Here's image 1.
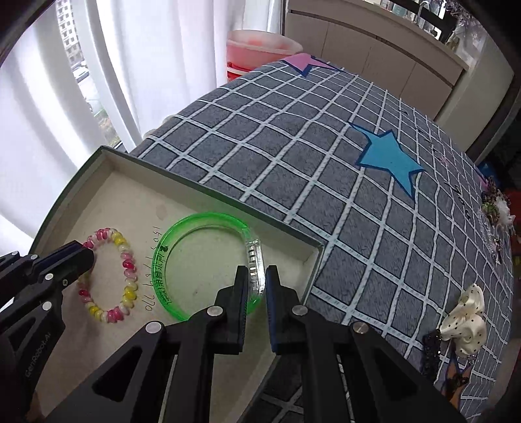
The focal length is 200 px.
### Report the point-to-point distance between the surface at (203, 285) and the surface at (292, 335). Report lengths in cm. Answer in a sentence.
The distance from the surface at (203, 285) to the surface at (292, 335) is 7.5 cm.

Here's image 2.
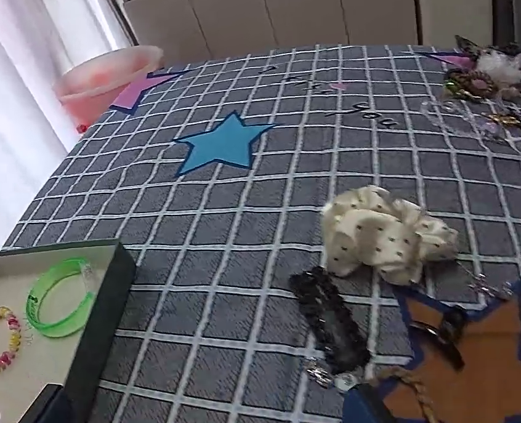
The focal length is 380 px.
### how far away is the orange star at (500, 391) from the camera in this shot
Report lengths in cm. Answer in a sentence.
The distance from the camera to the orange star at (500, 391) comes out to 17.9 cm.

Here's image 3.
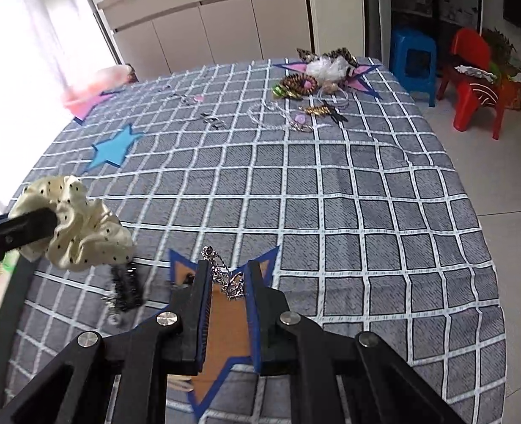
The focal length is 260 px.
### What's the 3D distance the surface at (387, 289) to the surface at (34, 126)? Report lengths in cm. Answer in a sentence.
The distance of the surface at (387, 289) from the surface at (34, 126) is about 120.0 cm.

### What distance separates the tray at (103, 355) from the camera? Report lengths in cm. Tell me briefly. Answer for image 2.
The tray at (103, 355) sits 24.5 cm from the camera.

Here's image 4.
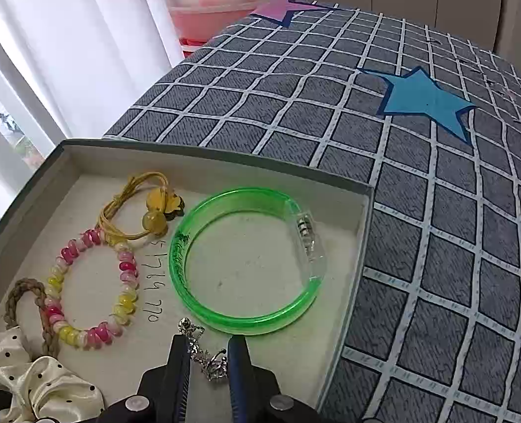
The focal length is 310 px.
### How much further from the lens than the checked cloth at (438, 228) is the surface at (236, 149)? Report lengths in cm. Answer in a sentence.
Relative to the camera, the surface at (236, 149) is deeper than the checked cloth at (438, 228) by 4.9 cm.

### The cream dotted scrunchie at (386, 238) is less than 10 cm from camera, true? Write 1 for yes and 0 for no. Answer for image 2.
0

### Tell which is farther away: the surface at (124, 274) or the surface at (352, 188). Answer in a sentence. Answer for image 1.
Of the surface at (124, 274) and the surface at (352, 188), the one sitting further away is the surface at (352, 188).

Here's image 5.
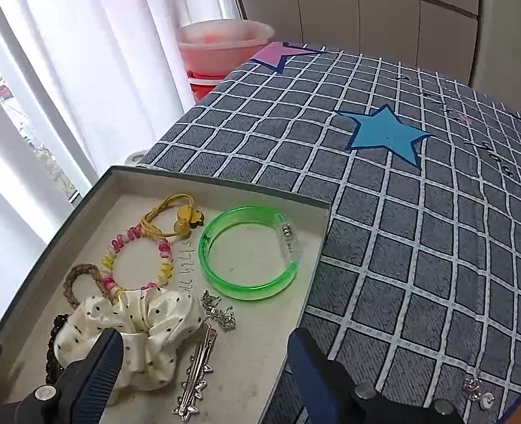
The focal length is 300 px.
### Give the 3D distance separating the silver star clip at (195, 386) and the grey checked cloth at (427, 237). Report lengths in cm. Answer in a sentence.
The actual distance between the silver star clip at (195, 386) and the grey checked cloth at (427, 237) is close to 22.0 cm.

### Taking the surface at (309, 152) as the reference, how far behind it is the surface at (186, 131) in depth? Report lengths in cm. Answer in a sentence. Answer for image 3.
The surface at (186, 131) is more remote from the camera than the surface at (309, 152) by 6.2 cm.

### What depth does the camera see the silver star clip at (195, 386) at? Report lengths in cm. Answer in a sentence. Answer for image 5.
Relative to the camera, the silver star clip at (195, 386) sits at a depth of 15.8 cm.

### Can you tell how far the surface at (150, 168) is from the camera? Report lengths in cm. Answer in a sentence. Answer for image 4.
Relative to the camera, the surface at (150, 168) sits at a depth of 18.2 cm.

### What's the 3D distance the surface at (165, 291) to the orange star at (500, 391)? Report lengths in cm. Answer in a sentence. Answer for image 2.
The segment joining the surface at (165, 291) and the orange star at (500, 391) has a length of 25.3 cm.

